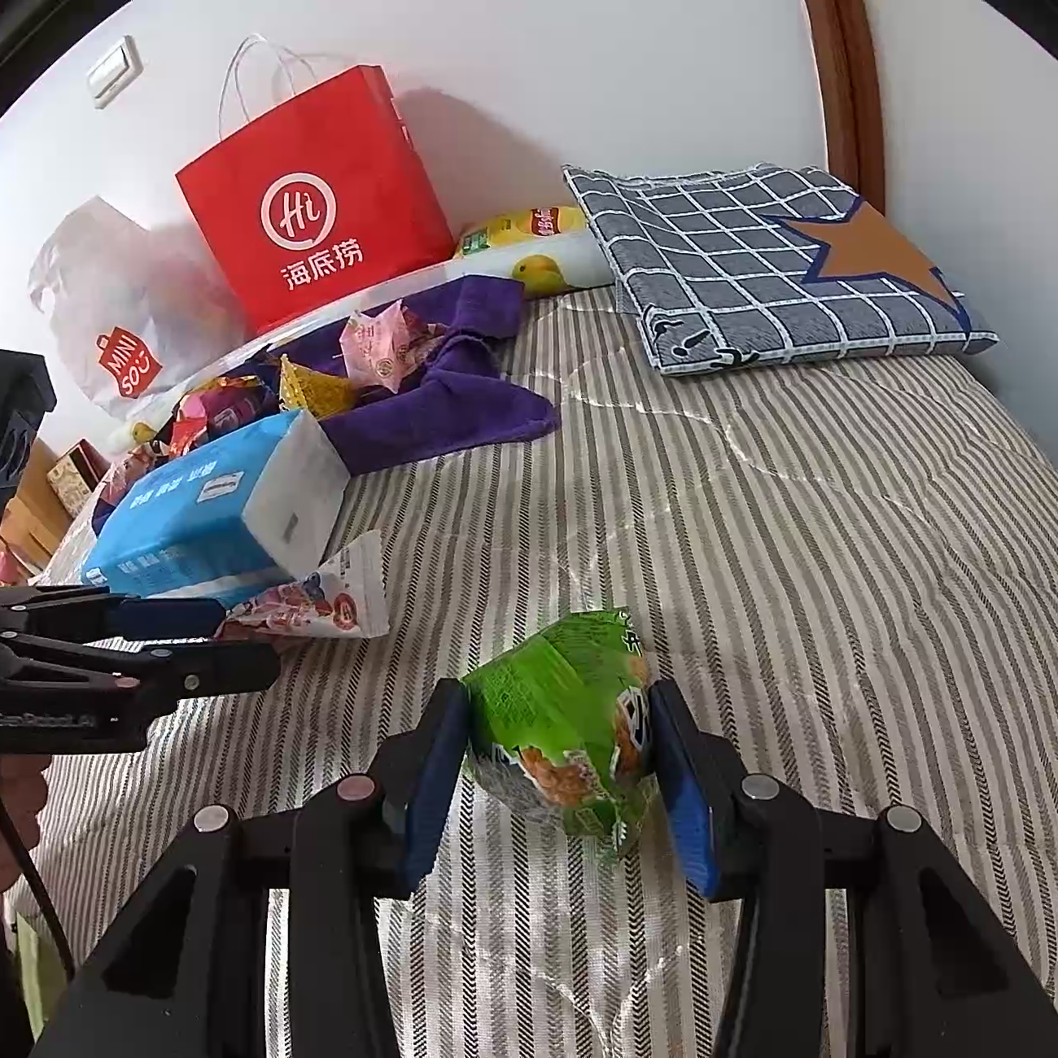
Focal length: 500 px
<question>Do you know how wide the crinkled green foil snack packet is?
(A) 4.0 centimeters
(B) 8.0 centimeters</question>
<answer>(A)</answer>
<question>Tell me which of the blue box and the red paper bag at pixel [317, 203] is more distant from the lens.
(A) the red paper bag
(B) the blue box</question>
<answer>(A)</answer>
